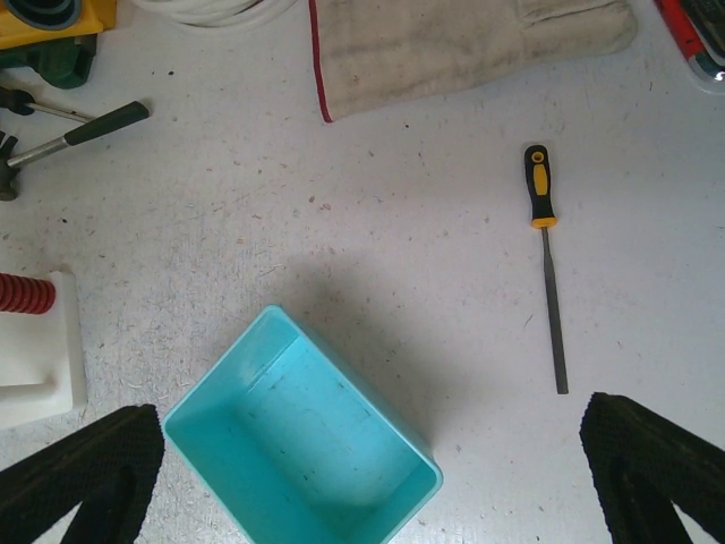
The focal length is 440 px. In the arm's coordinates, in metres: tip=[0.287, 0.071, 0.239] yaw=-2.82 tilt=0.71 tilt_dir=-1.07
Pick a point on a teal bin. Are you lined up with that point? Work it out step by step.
Teal bin: at (308, 459)
Going straight down, the gripper lands at: (417, 386)
Error right in the image ≈ -0.080 m
Error up in the image ≈ -0.051 m
Image right, in the arm's axes = (cos(yaw), sin(yaw)) = (cos(-2.82), sin(-2.82)) = (-0.949, -0.316)
Image up, in the arm's axes = (-sin(yaw), cos(yaw)) = (0.316, -0.949)
Move = error right * image right + error up * image up = -0.080 * (-0.949, -0.316) + (-0.051) * (0.316, -0.949) = (0.060, 0.074) m
Goal = tip + move = (0.287, 0.071) + (0.060, 0.074) = (0.347, 0.145) m
Length of the move = sqrt(0.060^2 + 0.074^2) = 0.095 m
Lined up (within 0.02 m)? 0.095 >= 0.02, so no
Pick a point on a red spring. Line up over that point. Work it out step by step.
Red spring: at (24, 295)
Going straight down, the gripper lands at: (417, 386)
Error right in the image ≈ -0.301 m
Error up in the image ≈ 0.070 m
Image right, in the arm's axes = (cos(yaw), sin(yaw)) = (cos(-2.82), sin(-2.82)) = (-0.949, -0.316)
Image up, in the arm's axes = (-sin(yaw), cos(yaw)) = (0.316, -0.949)
Move = error right * image right + error up * image up = -0.301 * (-0.949, -0.316) + 0.070 * (0.316, -0.949) = (0.308, 0.029) m
Goal = tip + move = (0.287, 0.071) + (0.308, 0.029) = (0.595, 0.100) m
Length of the move = sqrt(0.308^2 + 0.029^2) = 0.309 m
Lined up before moving (within 0.02 m)? 0.309 >= 0.02, so no
